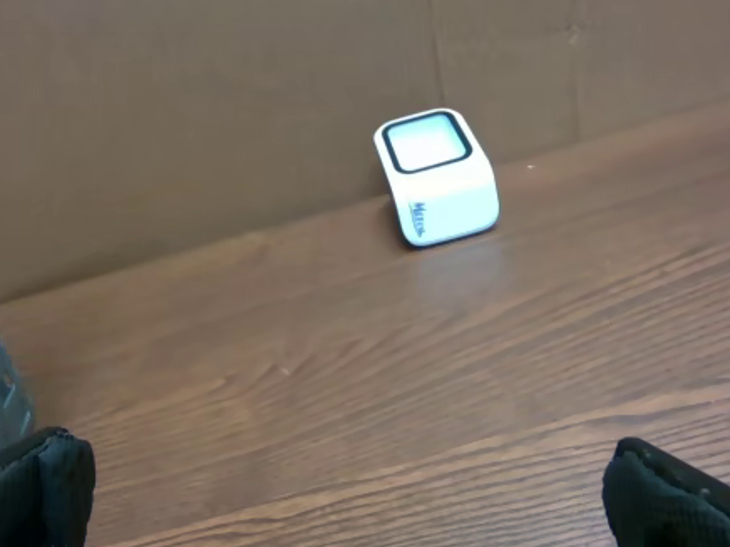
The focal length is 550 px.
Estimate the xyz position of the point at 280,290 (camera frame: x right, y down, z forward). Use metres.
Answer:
(-0.078, 0.015, 0.498)

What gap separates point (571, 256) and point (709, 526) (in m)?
0.386

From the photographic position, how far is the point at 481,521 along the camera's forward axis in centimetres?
26.4

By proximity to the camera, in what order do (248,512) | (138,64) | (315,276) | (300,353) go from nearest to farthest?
(248,512), (300,353), (315,276), (138,64)

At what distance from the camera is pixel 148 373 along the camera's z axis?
0.431 meters

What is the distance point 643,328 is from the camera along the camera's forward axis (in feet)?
1.150

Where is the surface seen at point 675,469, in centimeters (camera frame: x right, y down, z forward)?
(4.5, 2.9, 8.1)

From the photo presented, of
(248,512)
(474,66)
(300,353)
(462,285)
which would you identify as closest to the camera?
(248,512)

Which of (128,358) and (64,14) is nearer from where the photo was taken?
(128,358)

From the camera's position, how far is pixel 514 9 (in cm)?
55.7

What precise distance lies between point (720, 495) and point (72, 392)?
46.5cm

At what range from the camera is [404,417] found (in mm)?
332

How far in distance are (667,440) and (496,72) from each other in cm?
42.9

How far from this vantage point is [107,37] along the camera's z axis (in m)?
0.526

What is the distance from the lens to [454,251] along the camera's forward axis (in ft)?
1.584

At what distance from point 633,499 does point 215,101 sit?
564mm

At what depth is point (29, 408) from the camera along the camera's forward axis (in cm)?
34.3

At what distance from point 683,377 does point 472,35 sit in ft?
1.320

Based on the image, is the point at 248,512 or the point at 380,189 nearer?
the point at 248,512

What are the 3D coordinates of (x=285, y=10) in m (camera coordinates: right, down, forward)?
(-0.079, -0.260, 0.532)

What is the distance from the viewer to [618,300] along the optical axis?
1.241 ft

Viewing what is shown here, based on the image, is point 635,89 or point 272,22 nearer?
point 272,22

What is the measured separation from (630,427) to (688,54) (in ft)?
1.635
